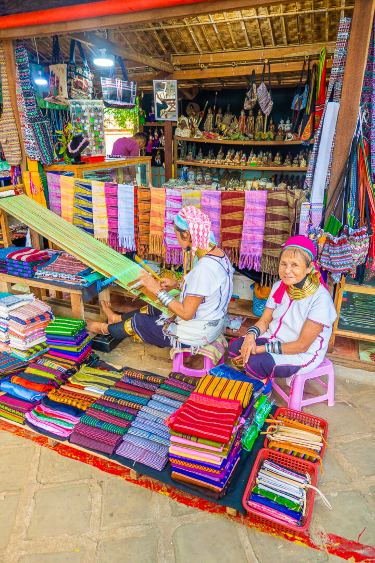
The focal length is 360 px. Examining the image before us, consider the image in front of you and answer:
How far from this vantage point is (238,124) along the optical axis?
21.2ft

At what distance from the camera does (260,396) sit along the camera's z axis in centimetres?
229

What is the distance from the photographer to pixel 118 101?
4172mm

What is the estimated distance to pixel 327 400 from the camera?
273 centimetres

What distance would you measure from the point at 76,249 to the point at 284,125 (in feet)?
16.1

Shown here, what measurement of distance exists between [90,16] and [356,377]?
368 cm

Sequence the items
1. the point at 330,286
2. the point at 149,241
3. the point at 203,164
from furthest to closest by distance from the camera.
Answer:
the point at 203,164, the point at 149,241, the point at 330,286

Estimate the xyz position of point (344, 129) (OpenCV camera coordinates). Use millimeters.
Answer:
(1142, -1112, 2639)

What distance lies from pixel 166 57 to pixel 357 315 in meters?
5.26

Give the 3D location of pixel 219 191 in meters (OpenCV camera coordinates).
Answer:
(0.28, -0.78, 3.14)

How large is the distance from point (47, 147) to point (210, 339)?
2621 mm

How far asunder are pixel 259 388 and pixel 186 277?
890 mm

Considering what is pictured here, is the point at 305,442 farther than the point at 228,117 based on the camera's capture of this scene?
No

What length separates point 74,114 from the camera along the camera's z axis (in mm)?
4297

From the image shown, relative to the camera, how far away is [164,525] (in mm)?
1837

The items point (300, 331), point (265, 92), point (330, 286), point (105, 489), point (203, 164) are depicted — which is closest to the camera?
point (105, 489)

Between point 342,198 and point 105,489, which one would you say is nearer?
point 105,489

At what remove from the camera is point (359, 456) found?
2.26m

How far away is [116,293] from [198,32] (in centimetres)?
417

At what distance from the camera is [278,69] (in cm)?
545

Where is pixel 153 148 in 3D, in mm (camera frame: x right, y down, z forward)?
(-788, -3108, 8477)

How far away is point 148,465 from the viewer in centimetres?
203

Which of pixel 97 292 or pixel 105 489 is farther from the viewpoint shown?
pixel 97 292
